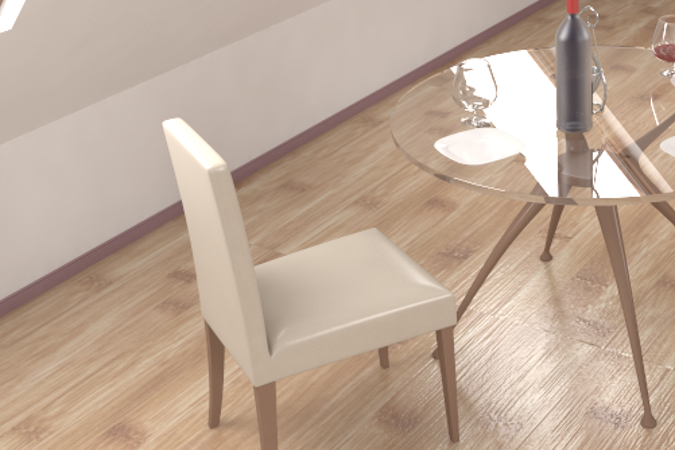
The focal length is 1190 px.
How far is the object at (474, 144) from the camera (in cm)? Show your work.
Edge pixels: (443, 155), (518, 138)
Real size ≈ 21.6 cm
Size in pixels = √((518 − 443)² + (155 − 138)²) = 77 px
Depth = focal length × real size ÷ size in pixels = 1190 × 21.6 ÷ 77 = 333.8 cm
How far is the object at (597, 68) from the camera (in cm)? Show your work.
Edge pixels: (588, 5), (601, 111)
Real size ≈ 31.7 cm
Size in pixels = √((601 − 588)² + (111 − 5)²) = 107 px
Depth = focal length × real size ÷ size in pixels = 1190 × 31.7 ÷ 107 = 352.6 cm
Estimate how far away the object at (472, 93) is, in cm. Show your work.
Edge pixels: (474, 58), (474, 127)
Real size ≈ 20.5 cm
Size in pixels = 127 − 58 = 69 px
Depth = focal length × real size ÷ size in pixels = 1190 × 20.5 ÷ 69 = 353.6 cm
